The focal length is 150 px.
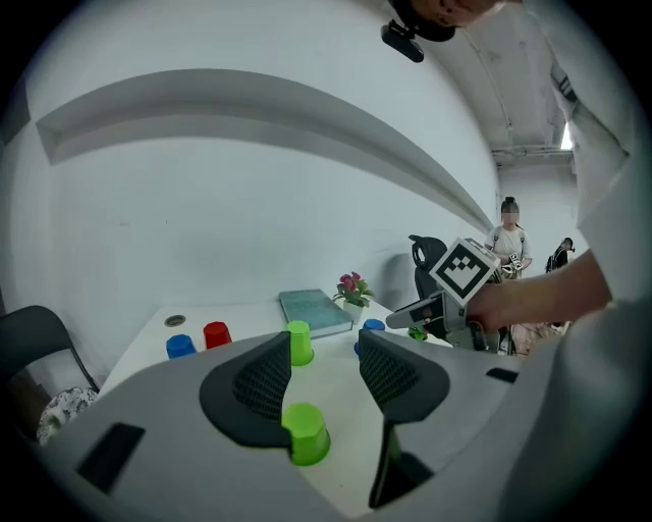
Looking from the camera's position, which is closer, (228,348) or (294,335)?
(228,348)

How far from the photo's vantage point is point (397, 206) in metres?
0.78

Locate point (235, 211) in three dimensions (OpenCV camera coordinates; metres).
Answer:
(-0.288, -0.152, 0.449)

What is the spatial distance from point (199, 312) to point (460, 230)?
2.12 m

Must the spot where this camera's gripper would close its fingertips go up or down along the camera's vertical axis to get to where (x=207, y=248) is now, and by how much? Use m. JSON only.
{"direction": "up", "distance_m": 0.086}

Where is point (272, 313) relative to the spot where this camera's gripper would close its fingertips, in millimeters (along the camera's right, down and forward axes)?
(-178, 127, 363)

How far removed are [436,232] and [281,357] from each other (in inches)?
52.06

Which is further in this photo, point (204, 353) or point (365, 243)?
point (365, 243)

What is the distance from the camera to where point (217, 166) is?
0.39 m

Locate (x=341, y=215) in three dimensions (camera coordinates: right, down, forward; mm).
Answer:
(71, -179, 628)

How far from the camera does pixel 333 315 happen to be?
0.44 meters

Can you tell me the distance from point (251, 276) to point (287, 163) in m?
0.42

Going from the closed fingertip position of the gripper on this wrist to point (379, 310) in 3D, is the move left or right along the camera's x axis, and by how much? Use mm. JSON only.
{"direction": "right", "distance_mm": 197}

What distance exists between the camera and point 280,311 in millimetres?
490

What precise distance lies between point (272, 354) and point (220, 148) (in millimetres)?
597

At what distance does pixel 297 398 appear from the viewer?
208 mm

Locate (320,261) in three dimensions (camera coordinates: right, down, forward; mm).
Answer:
(-17, 13, 621)

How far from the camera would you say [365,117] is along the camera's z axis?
44.7 cm

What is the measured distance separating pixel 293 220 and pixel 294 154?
0.811 ft

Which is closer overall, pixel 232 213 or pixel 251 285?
pixel 232 213

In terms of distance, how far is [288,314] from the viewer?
42.0 cm

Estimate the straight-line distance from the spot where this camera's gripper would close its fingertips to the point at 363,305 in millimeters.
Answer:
345

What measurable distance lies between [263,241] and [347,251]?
1.168ft

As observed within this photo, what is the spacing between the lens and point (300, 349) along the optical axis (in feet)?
0.92

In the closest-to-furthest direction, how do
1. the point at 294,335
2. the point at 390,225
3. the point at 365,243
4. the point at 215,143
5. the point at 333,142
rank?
the point at 294,335, the point at 215,143, the point at 333,142, the point at 365,243, the point at 390,225

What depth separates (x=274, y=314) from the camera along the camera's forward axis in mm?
467

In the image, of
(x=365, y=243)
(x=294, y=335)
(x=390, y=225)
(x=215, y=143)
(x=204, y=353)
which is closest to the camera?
(x=204, y=353)
